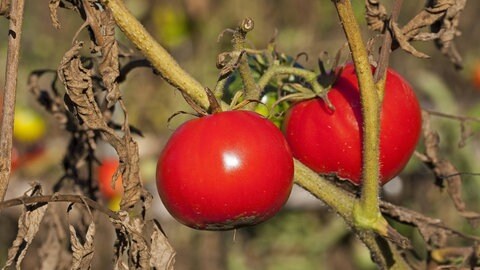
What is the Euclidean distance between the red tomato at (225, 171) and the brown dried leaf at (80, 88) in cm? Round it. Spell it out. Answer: nine centimetres
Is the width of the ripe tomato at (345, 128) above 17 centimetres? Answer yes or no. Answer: no
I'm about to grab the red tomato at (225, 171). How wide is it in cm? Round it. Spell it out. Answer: seven centimetres
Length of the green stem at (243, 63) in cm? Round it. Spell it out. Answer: five centimetres
